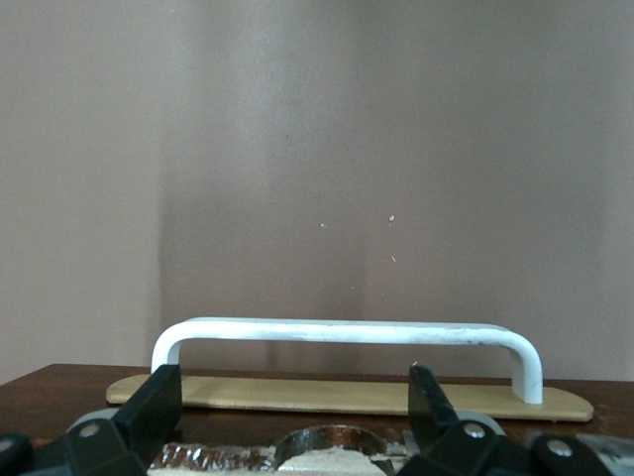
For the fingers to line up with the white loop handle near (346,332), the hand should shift 0.021 m right.
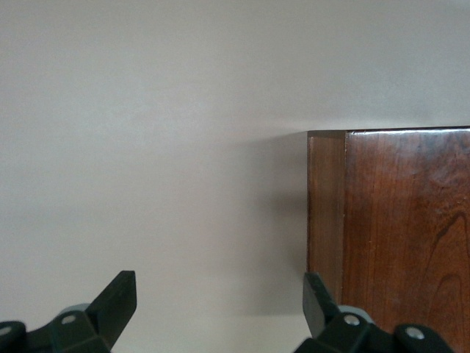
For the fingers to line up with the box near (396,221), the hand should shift 0.226 m right.
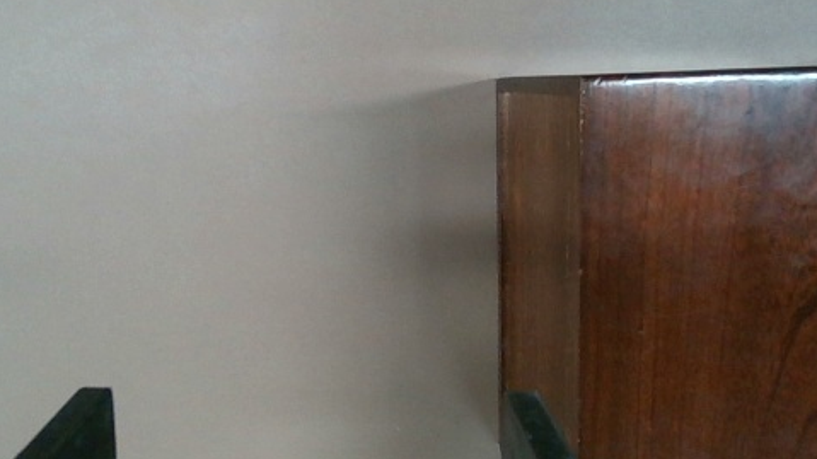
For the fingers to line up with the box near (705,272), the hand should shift 0.218 m right.
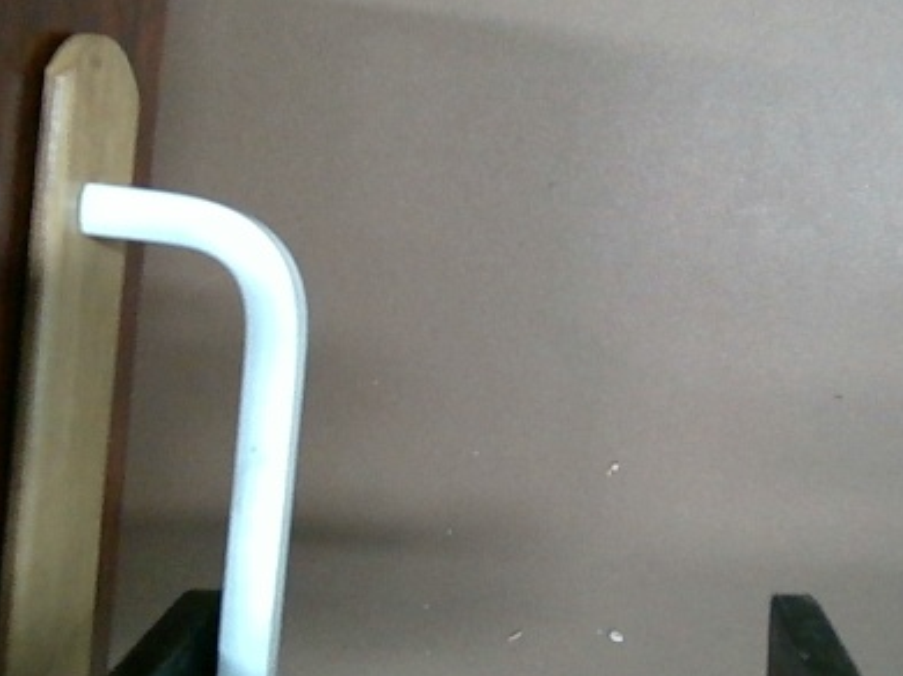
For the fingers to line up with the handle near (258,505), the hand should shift 0.032 m left.
